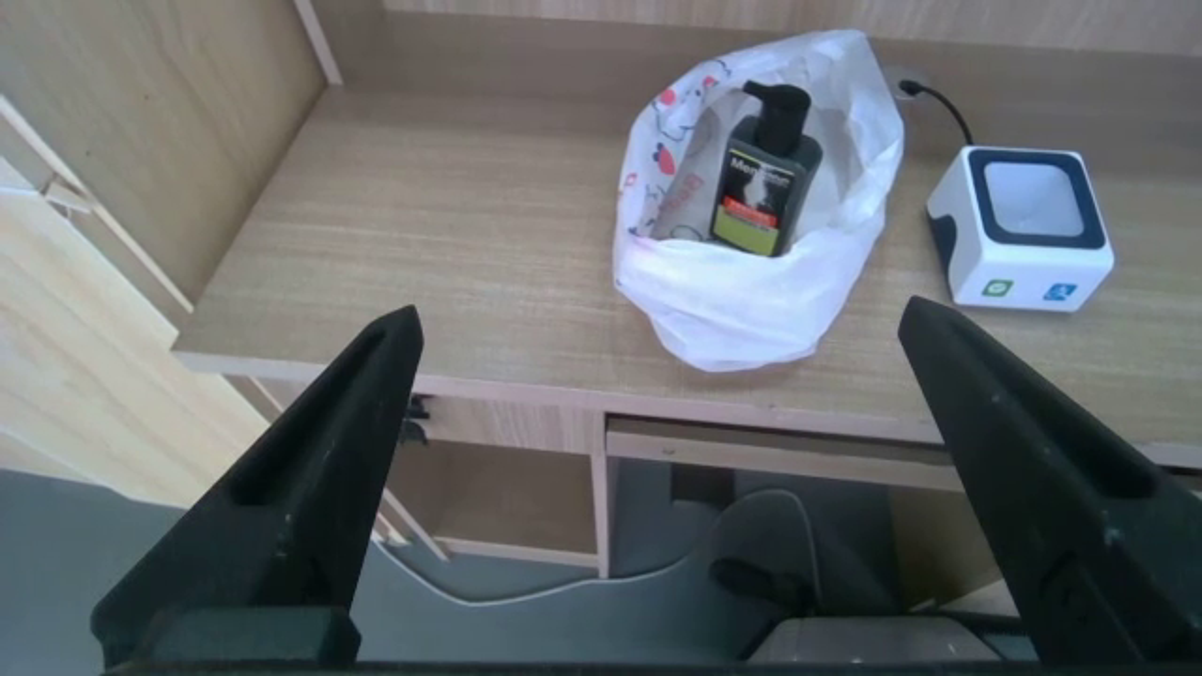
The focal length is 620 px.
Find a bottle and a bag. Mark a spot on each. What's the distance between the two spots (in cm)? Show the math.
Bottle: at (774, 156), depth ≈ 42.8 cm
Bag: at (740, 308), depth ≈ 40.2 cm
Offset in the image plane ≈ 11.1 cm
Depth offset = 42.8 - 40.2 = 2.6 cm
Straight-line distance = √(offset in the image plane² + depth offset²) = √(11.1² + 2.6²) = 11.4 cm
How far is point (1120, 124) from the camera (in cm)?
61.7
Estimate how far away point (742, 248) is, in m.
0.51
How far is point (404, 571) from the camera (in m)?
1.06
